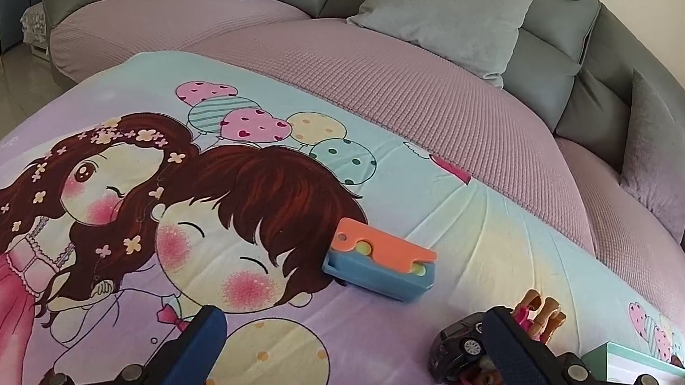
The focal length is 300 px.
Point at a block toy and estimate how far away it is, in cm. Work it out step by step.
Pixel: (378, 265)
Opposite edges: (330, 243), (433, 283)
Size in pixels = √((433 − 330)² + (283 − 243)²) = 110 px
Real size ≈ 6.8 cm
Distance from the camera = focal length × real size ÷ size in pixels = 300 × 6.8 ÷ 110 = 18.5 cm
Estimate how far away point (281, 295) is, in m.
0.17
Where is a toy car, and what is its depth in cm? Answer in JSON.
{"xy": [460, 346], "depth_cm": 14.5}
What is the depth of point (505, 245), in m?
0.25
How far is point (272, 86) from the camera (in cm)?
31.6
